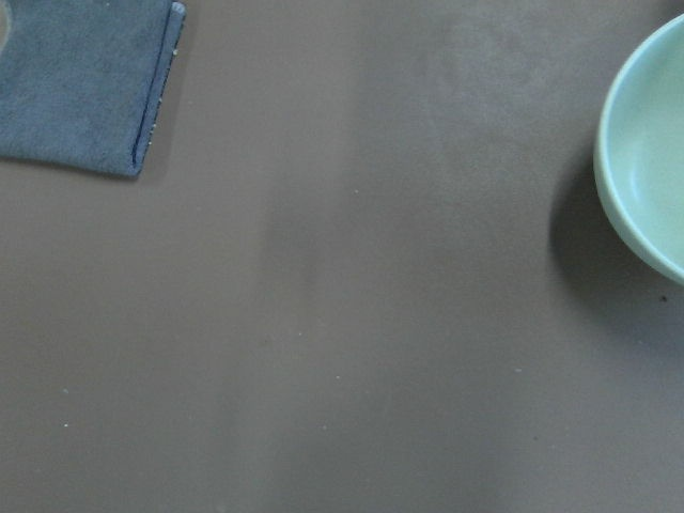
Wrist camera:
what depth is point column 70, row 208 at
0.320 m
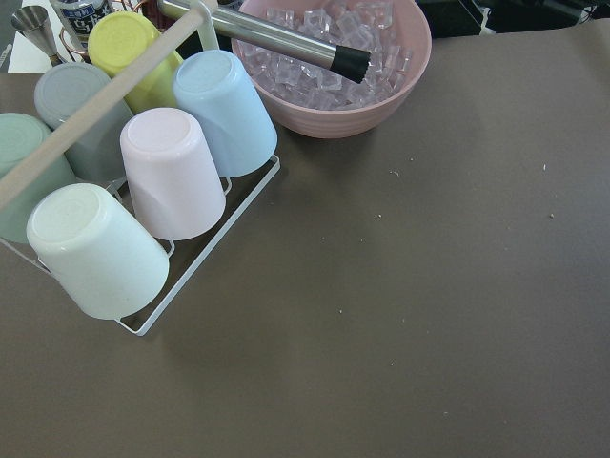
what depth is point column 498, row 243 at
0.454 m
